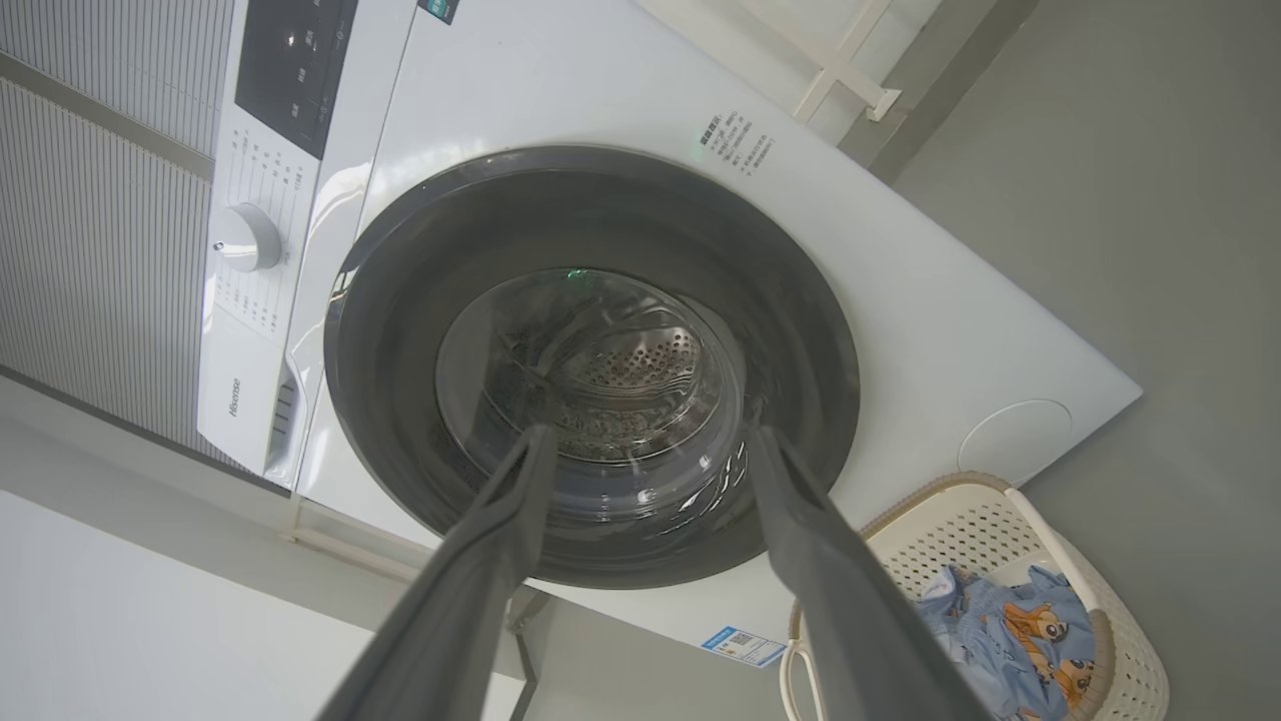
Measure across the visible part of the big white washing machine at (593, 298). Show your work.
True size ≈ 80.9 cm
Endpoints: (218, 157), (1042, 467)
Size in pixels = √((1042 − 218)² + (467 − 157)²) = 880 px
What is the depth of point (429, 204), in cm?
34.8
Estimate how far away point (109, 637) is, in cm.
126.9
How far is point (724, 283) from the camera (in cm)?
37.6
